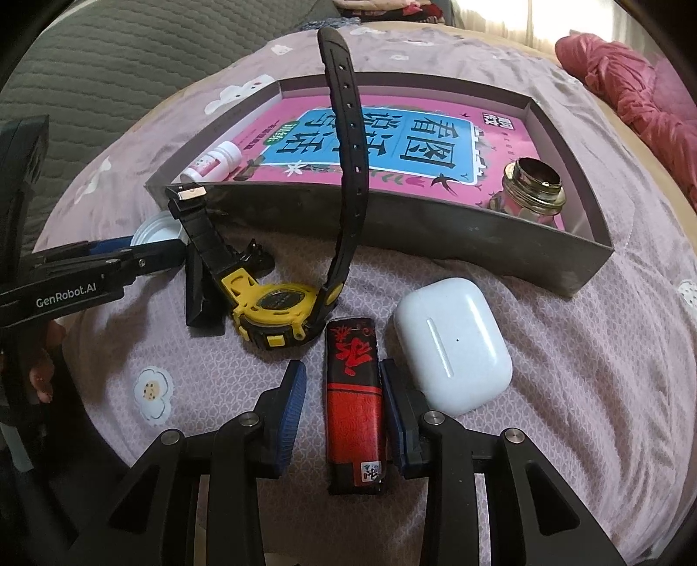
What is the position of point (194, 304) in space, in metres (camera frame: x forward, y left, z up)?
(0.124, 0.077, -0.003)

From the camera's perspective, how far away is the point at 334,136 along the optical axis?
0.191 m

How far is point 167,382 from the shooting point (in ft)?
0.380

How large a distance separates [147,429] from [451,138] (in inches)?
11.33

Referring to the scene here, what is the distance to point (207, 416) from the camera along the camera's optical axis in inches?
4.13

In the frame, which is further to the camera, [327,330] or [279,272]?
[279,272]

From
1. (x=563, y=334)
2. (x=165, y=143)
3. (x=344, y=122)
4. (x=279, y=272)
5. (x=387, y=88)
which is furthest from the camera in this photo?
(x=165, y=143)

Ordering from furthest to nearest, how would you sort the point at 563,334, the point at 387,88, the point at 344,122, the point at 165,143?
1. the point at 165,143
2. the point at 387,88
3. the point at 563,334
4. the point at 344,122

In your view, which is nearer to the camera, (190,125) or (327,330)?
(327,330)

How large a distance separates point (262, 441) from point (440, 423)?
0.055 meters

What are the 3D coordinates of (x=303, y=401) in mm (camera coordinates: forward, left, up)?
(105, 17, -43)

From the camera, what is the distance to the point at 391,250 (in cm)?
13.6

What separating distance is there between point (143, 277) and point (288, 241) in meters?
0.117

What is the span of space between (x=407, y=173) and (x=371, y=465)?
0.160 m

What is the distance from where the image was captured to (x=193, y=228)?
120mm

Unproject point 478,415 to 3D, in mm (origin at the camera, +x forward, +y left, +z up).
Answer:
(95, -56, -49)

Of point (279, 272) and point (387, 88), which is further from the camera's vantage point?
point (387, 88)

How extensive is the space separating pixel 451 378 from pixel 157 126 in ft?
1.843

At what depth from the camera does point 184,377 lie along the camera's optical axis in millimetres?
116

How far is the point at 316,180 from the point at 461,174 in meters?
0.095

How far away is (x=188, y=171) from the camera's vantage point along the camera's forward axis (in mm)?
154

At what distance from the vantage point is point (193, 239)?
0.393 feet

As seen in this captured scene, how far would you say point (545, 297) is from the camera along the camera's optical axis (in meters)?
0.107
